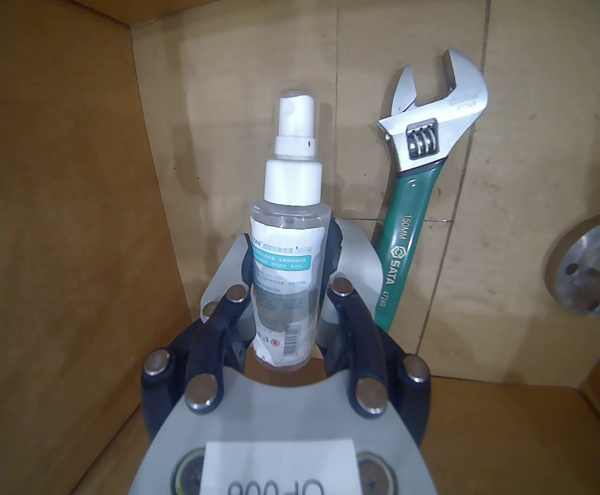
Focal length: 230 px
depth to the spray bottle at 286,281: 4 in
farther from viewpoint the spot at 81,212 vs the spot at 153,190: the spot at 153,190
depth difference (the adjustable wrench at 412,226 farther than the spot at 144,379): 2 in
